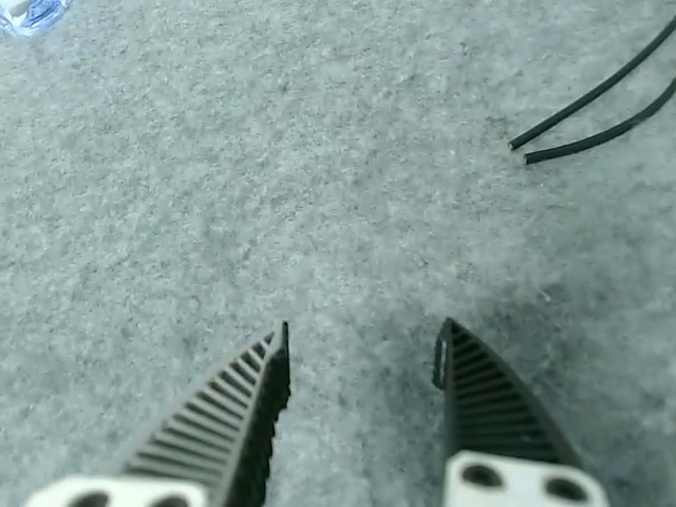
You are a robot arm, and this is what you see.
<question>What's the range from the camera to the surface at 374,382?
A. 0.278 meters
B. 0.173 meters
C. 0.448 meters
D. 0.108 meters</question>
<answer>B</answer>
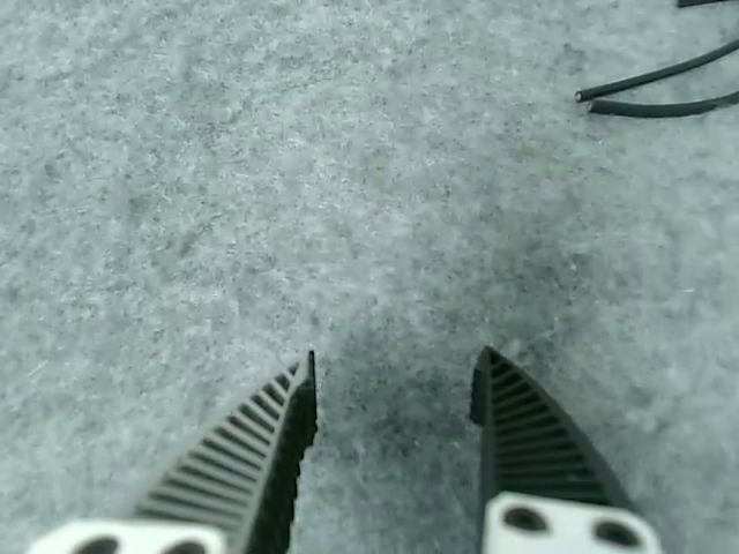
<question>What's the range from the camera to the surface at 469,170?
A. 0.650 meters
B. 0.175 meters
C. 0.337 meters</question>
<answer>B</answer>
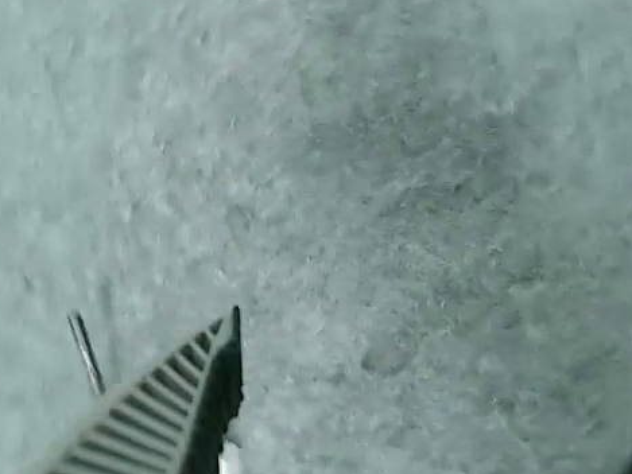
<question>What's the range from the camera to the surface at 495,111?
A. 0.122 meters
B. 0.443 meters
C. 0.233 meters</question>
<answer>C</answer>
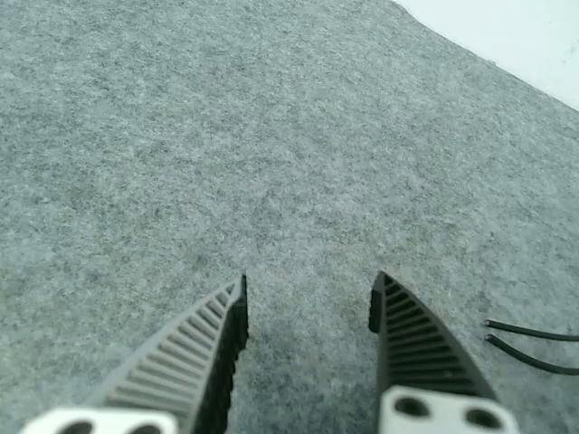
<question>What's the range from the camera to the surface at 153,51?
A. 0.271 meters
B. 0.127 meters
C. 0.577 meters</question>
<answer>A</answer>
